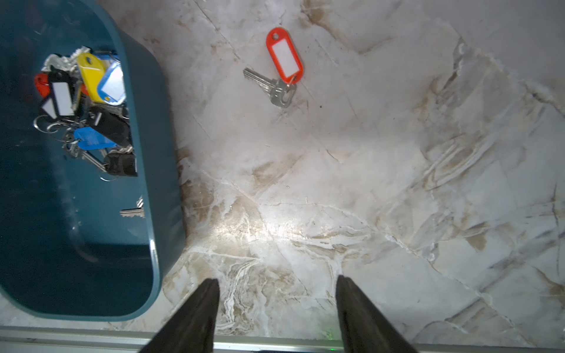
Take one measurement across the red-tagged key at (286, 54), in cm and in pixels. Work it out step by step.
Physical size ≈ 2.2 cm
Edge pixels: (273, 60), (295, 51)
Apparent size = √((295 − 273)² + (60 − 51)²) = 24 px
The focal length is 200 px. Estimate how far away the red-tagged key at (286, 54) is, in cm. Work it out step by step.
Depth = focal length × physical size ÷ apparent size = 200 × 2.2 ÷ 24 = 18.3 cm
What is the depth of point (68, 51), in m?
0.20
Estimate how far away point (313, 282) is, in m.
0.23
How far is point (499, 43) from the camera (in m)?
0.17
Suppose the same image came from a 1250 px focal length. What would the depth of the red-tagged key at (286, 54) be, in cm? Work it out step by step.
Depth = focal length × physical size ÷ apparent size = 1250 × 2.2 ÷ 24 = 114.6 cm
